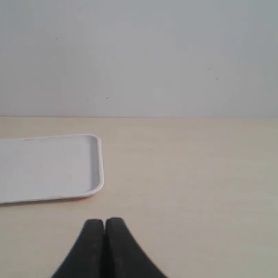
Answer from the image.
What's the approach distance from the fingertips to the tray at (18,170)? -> 15.9 inches
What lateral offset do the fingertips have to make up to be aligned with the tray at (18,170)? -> left 5.0 inches
